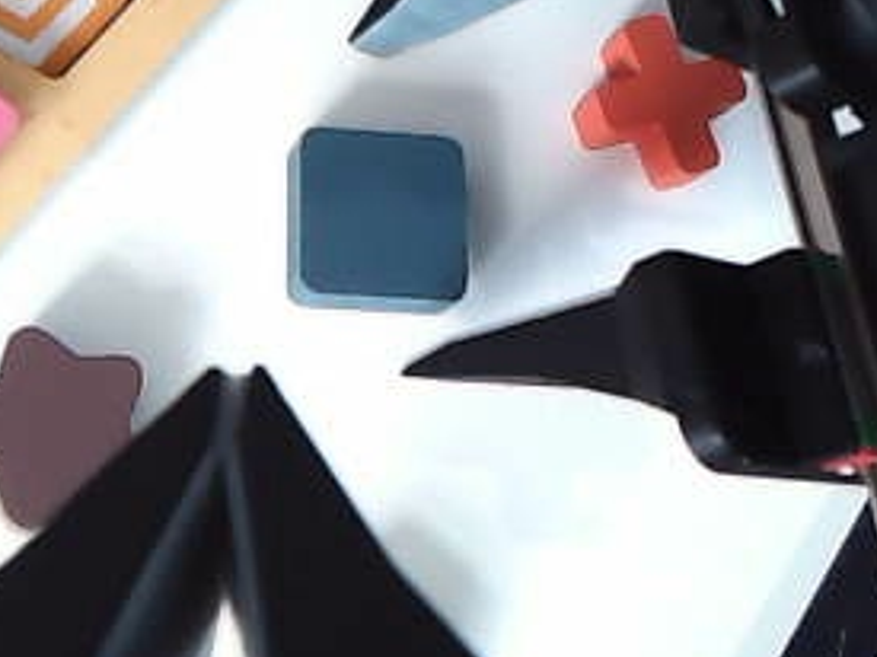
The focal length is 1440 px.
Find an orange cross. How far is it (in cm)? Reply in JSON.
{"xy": [658, 97], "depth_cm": 28.8}
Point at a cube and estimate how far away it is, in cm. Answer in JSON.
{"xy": [381, 221], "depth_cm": 26.6}
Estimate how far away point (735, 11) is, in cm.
21.2
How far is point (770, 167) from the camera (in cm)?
31.2
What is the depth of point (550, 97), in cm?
29.7
